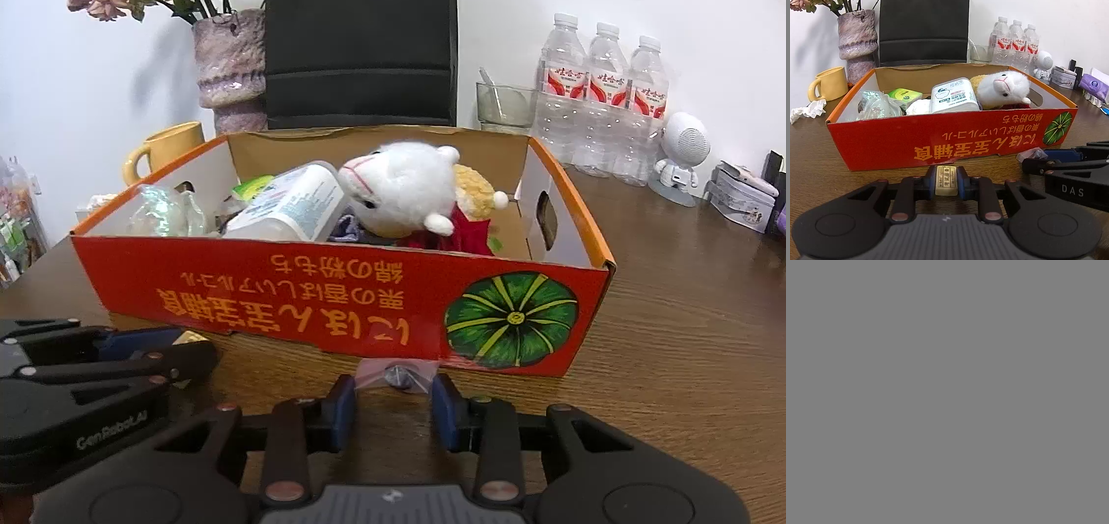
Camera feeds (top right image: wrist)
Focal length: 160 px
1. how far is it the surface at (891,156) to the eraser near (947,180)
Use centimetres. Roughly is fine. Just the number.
7
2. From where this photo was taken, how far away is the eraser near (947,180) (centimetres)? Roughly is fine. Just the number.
13
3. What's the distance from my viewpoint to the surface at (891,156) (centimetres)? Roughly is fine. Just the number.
16
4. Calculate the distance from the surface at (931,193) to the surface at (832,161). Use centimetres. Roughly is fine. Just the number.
17
